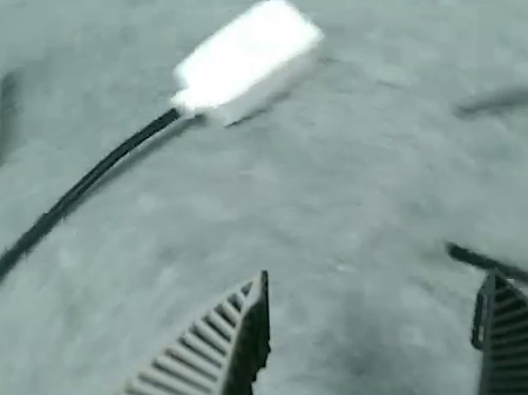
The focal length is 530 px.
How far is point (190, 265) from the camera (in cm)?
18.5
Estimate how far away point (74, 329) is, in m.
0.17
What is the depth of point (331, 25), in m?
0.24
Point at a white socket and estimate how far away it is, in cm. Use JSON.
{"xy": [251, 59], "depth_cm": 20.7}
